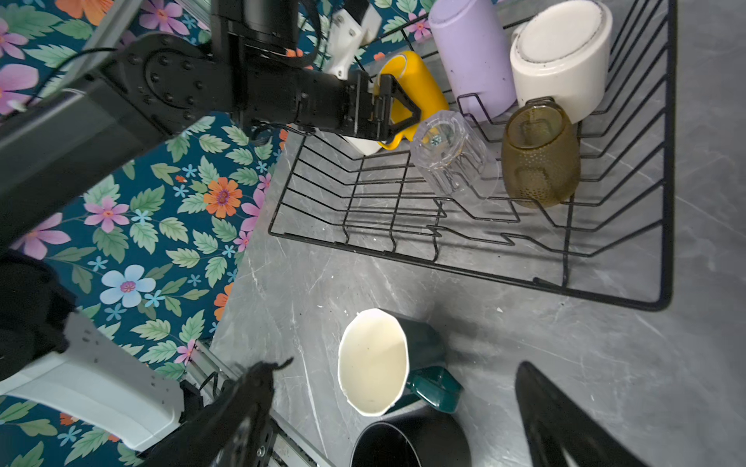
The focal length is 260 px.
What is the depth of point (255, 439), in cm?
8.6
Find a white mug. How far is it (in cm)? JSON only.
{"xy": [560, 49], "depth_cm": 23.8}
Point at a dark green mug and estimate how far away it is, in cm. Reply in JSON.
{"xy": [392, 372], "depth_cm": 29.7}
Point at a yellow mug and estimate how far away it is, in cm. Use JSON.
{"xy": [405, 67], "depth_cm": 33.4}
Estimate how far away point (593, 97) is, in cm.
26.6
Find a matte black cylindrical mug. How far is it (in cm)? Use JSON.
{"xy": [420, 438], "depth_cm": 22.1}
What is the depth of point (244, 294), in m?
0.624
